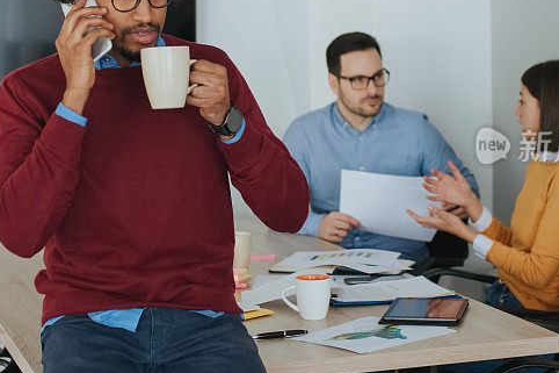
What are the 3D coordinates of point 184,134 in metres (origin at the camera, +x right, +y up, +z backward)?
(-0.17, 0.09, -1.61)

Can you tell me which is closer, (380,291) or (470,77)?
(380,291)

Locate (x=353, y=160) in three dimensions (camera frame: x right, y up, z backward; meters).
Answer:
(0.27, 0.09, -3.31)

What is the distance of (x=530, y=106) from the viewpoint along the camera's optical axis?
2.55m

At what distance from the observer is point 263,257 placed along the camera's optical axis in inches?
103

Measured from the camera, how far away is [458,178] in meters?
2.75

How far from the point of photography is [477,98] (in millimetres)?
3538

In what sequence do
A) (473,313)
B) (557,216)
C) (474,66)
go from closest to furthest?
(473,313), (557,216), (474,66)

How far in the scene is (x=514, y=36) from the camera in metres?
3.35

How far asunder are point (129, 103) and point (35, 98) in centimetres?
16

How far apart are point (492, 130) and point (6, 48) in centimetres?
198

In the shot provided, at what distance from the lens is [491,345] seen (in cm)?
168

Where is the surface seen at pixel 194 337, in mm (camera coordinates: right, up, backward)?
(-143, -252, -1532)

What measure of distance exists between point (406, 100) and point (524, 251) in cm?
138

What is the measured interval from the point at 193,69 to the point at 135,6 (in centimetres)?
18

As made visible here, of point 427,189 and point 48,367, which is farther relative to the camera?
point 427,189

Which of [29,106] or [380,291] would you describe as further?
[380,291]

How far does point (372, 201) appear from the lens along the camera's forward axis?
9.67 feet

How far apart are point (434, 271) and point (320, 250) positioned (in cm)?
35

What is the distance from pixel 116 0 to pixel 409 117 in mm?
1858

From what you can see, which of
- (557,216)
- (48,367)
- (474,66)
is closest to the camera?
(48,367)

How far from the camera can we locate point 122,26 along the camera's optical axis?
1.60 metres

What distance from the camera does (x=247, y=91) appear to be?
5.74ft
